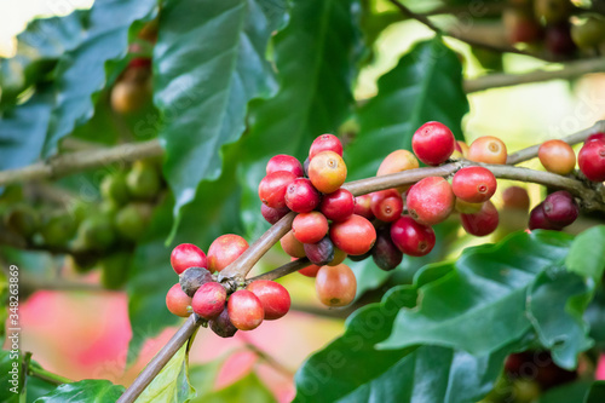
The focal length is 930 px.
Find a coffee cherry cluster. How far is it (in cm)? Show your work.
Pixel: (318, 217)
Opposite edges: (294, 157), (347, 304)
Size in the image = √((347 - 294)² + (304 - 157)²) = 156 px
True size ≈ 4.8 cm
Distance from the camera = focal length × true size / size in the image = 930 × 4.8 / 156 = 28.6 cm
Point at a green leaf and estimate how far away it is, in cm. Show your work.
Pixel: (480, 297)
Opposite edges: (381, 347), (570, 239)
Size in the image = √((570 - 381)² + (347 - 239)²) = 218 px
True size ≈ 6.7 cm
Distance from the camera = focal length × true size / size in the image = 930 × 6.7 / 218 = 28.6 cm
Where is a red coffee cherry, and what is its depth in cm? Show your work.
Pixel: (431, 201)
Opposite edges: (414, 218), (447, 182)
Size in the image = √((447 - 414)² + (218 - 182)²) = 49 px
True size ≈ 1.5 cm
Distance from the camera = focal length × true size / size in the image = 930 × 1.5 / 49 = 28.5 cm
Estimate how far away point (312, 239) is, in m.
0.28
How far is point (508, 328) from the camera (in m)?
0.28
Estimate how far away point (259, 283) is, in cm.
28.9
